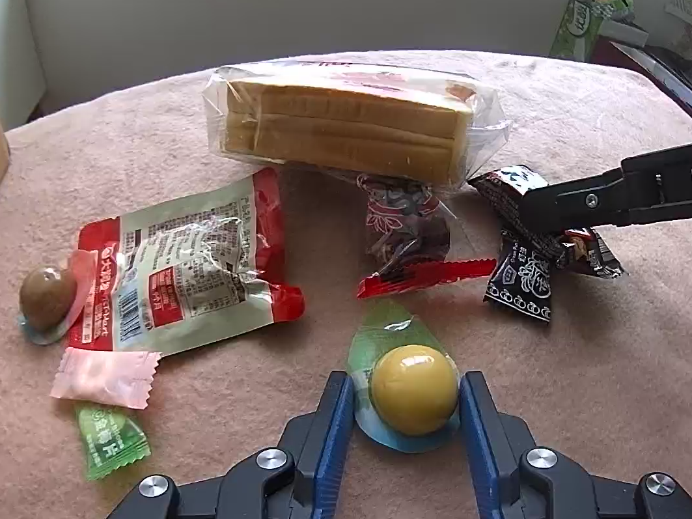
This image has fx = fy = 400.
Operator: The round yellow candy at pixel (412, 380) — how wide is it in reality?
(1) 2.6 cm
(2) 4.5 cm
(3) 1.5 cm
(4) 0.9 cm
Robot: 1
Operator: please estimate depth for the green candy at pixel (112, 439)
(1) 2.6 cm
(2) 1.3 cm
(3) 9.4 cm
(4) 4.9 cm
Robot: 3
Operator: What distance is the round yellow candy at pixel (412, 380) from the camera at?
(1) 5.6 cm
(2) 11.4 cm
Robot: 2
